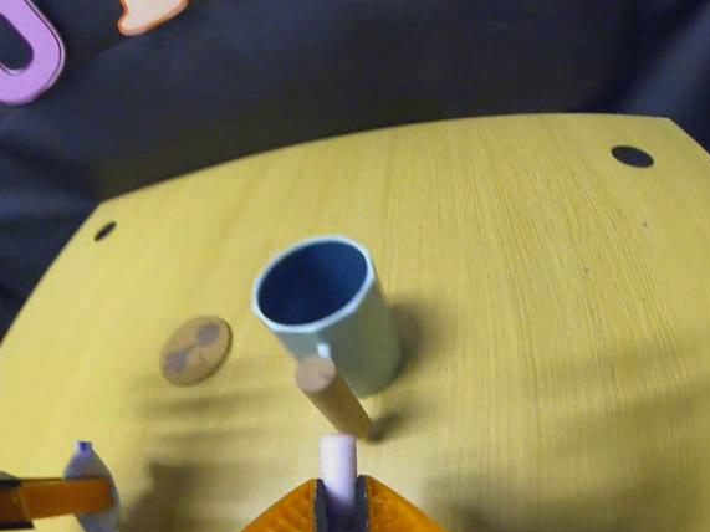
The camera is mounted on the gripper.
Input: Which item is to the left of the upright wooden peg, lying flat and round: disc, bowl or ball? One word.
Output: disc
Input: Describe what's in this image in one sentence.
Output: A wrist-camera view of a light blue cup, a wooden peg and a round brown disc on a yellowish tabletop, with orange gripper fingers at the bottom edge and a dark backdrop behind.
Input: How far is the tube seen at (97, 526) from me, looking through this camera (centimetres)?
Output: Estimated at 16.7 cm.
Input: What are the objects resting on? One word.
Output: table
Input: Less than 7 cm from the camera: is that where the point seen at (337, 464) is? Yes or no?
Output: No.
